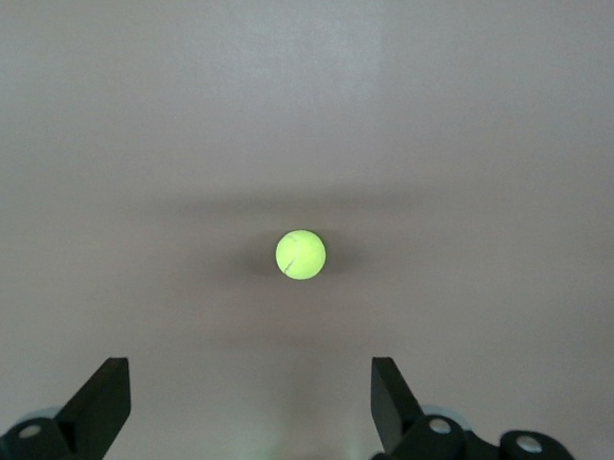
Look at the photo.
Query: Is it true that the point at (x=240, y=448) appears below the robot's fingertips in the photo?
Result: yes
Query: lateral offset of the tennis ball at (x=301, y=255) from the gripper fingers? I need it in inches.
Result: right 1.5 in
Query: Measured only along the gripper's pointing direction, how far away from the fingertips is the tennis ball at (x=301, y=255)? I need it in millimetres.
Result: 344 mm
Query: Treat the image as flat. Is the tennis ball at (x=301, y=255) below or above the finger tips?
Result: above
